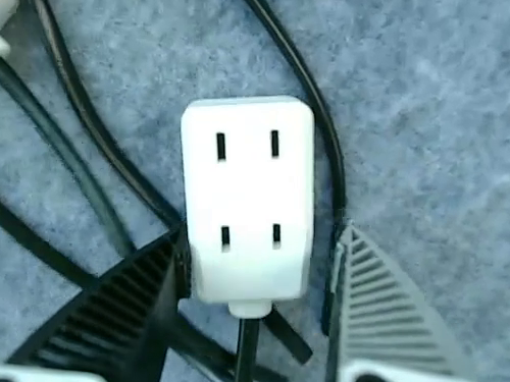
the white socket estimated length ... 6cm
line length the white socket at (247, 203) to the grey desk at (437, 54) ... 6cm
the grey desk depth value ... 11cm
